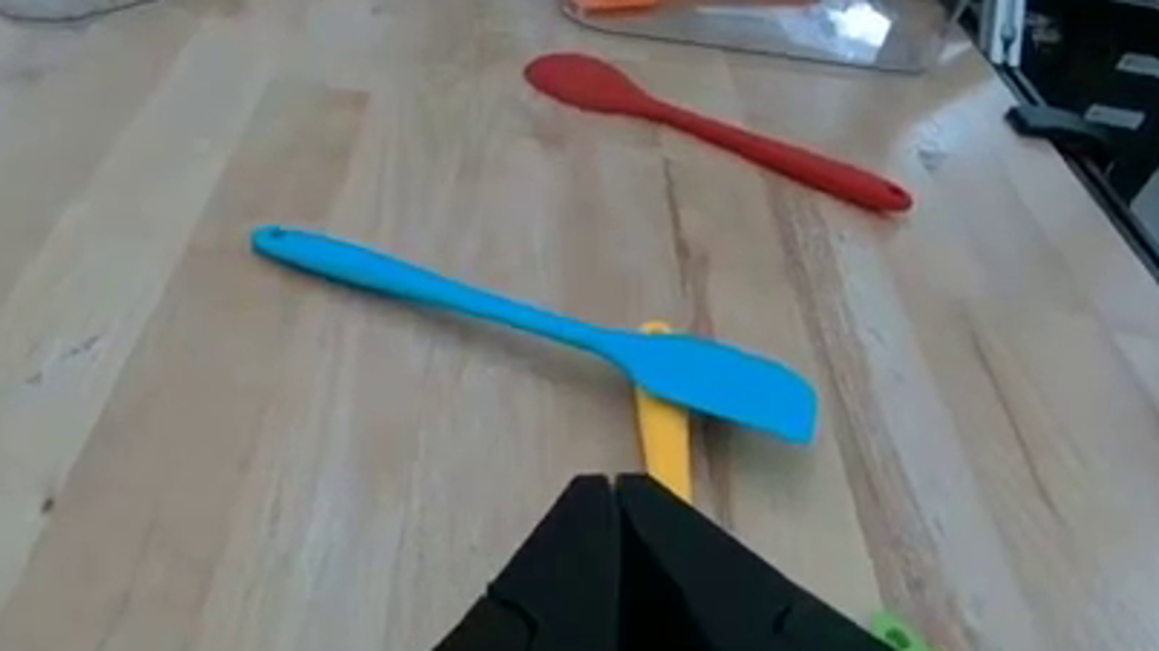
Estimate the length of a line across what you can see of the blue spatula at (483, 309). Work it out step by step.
Physical span ≈ 20.3 cm
Endpoints: (251, 239), (817, 410)
Apparent span = √((817 - 251)² + (410 - 239)²) = 591 px
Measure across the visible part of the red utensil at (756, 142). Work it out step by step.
Physical span ≈ 19.7 cm
Endpoints: (530, 63), (908, 196)
Apparent span = √((908 - 530)² + (196 - 63)²) = 401 px
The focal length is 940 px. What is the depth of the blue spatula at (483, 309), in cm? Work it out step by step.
Depth = focal length × physical span / apparent span = 940 × 20.3 / 591 = 32.3 cm
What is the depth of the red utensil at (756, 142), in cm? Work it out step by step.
Depth = focal length × physical span / apparent span = 940 × 19.7 / 401 = 46.2 cm
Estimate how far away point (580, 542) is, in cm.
8.5
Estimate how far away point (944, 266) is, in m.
0.405
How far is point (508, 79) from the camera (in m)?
0.472
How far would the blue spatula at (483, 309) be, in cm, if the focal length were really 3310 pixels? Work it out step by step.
Depth = focal length × physical span / apparent span = 3310 × 20.3 / 591 = 113.7 cm
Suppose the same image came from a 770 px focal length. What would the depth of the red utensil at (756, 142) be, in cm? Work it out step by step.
Depth = focal length × physical span / apparent span = 770 × 19.7 / 401 = 37.8 cm
